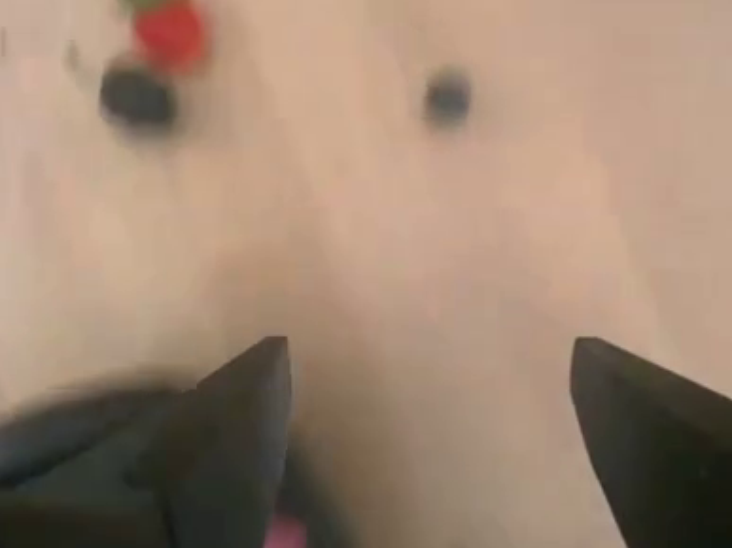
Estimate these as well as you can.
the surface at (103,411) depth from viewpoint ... 17.9 centimetres.
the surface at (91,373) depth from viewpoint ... 23.0 centimetres.
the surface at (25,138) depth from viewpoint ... 23.8 centimetres.
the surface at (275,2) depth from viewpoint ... 22.6 centimetres.
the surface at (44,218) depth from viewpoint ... 23.5 centimetres.
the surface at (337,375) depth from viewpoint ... 21.7 centimetres.
